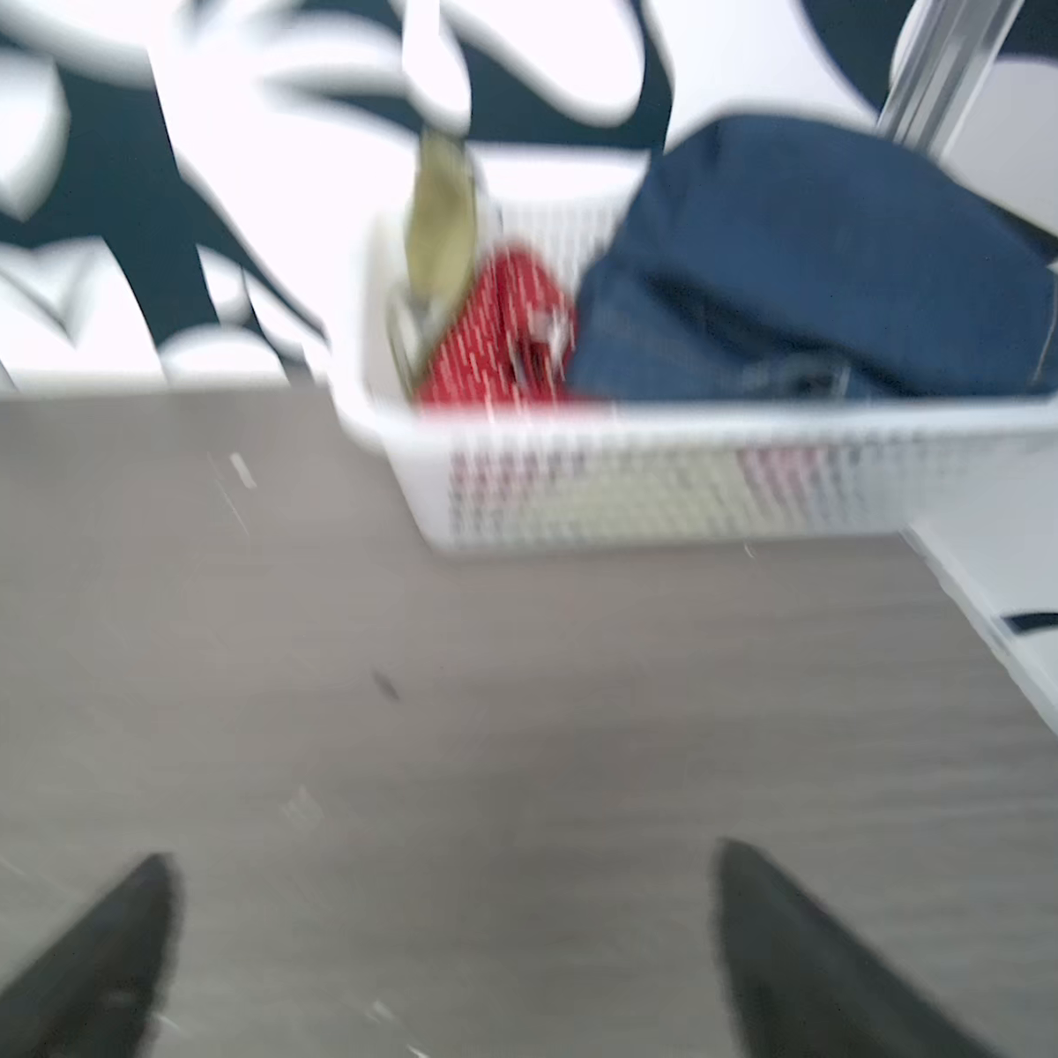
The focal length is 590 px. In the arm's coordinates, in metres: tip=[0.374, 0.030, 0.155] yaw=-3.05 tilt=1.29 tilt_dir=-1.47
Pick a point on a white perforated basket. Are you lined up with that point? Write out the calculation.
White perforated basket: pixel (586, 475)
Where the gripper would land if lowered straight down: (471, 1042)
Gap right in the image ≈ 0.060 m
Gap up in the image ≈ 0.180 m
Image right, in the arm's axes = (cos(yaw), sin(yaw)) = (cos(-3.05), sin(-3.05)) = (-0.996, -0.091)
Image up, in the arm's axes = (-sin(yaw), cos(yaw)) = (0.091, -0.996)
Move = gap right * image right + gap up * image up = 0.060 * (-0.996, -0.091) + 0.180 * (0.091, -0.996) = (-0.043, -0.185) m
New position = tip + move = (0.374, 0.030) + (-0.043, -0.185) = (0.331, -0.155) m
Length of the move = sqrt((-0.043)^2 + (-0.185)^2) = 0.190 m
Lined up (within 0.02 m)? 0.190 >= 0.02, so no
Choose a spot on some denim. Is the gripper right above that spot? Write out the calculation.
Denim: pixel (803, 270)
Where the gripper would land if lowered straight down: (471, 1042)
Gap right in the image ≈ 0.172 m
Gap up in the image ≈ 0.255 m
Image right, in the arm's axes = (cos(yaw), sin(yaw)) = (cos(-3.05), sin(-3.05)) = (-0.996, -0.091)
Image up, in the arm's axes = (-sin(yaw), cos(yaw)) = (0.091, -0.996)
Move = gap right * image right + gap up * image up = 0.172 * (-0.996, -0.091) + 0.255 * (0.091, -0.996) = (-0.148, -0.270) m
New position = tip + move = (0.374, 0.030) + (-0.148, -0.270) = (0.226, -0.240) m
Length of the move = sqrt((-0.148)^2 + (-0.270)^2) = 0.308 m
Lined up (within 0.02 m)? 0.308 >= 0.02, so no
